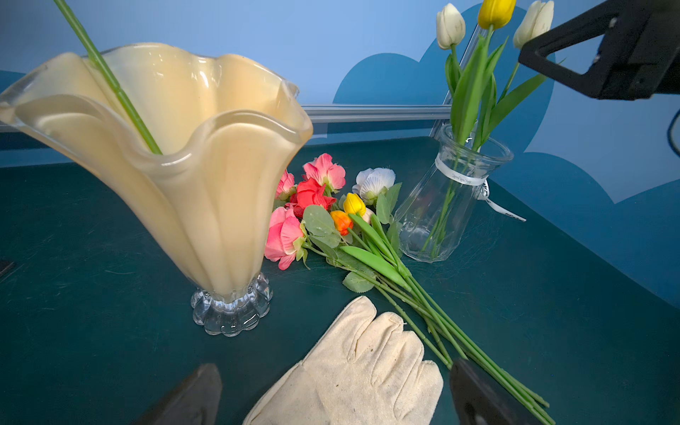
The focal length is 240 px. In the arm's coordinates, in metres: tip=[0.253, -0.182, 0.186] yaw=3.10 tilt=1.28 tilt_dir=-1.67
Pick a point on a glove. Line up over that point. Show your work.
Glove: at (360, 375)
Where the gripper would land: below the image
Gap right in the image ≈ 0.058 m
Gap up in the image ≈ 0.046 m
Image right, in the arm's axes = (cos(yaw), sin(yaw)) = (cos(3.10), sin(3.10)) = (-0.999, 0.042)
Image up, in the arm's axes = (-sin(yaw), cos(yaw)) = (-0.042, -0.999)
Move = gap right · image right + gap up · image up = 0.058 · (-0.999, 0.042) + 0.046 · (-0.042, -0.999) = (-0.060, -0.044) m
Target = tip + move = (0.253, -0.182) + (-0.060, -0.044) = (0.193, -0.226) m
Distance to move = √((-0.060)² + (-0.044)²) = 0.074 m
Lined up to begin with (within 0.02 m)? 0.074 ≥ 0.02, so no
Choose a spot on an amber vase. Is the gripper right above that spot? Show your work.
Amber vase: at (176, 166)
Where the gripper would land: below the image
Gap right in the image ≈ -0.076 m
Gap up in the image ≈ 0.058 m
Image right, in the arm's axes = (cos(yaw), sin(yaw)) = (cos(3.10), sin(3.10)) = (-0.999, 0.042)
Image up, in the arm's axes = (-sin(yaw), cos(yaw)) = (-0.042, -0.999)
Move = gap right · image right + gap up · image up = -0.076 · (-0.999, 0.042) + 0.058 · (-0.042, -0.999) = (0.073, -0.061) m
Target = tip + move = (0.253, -0.182) + (0.073, -0.061) = (0.326, -0.243) m
Distance to move = √(0.073² + (-0.061)²) = 0.095 m
Lined up (within 0.02 m)? 0.095 ≥ 0.02, so no
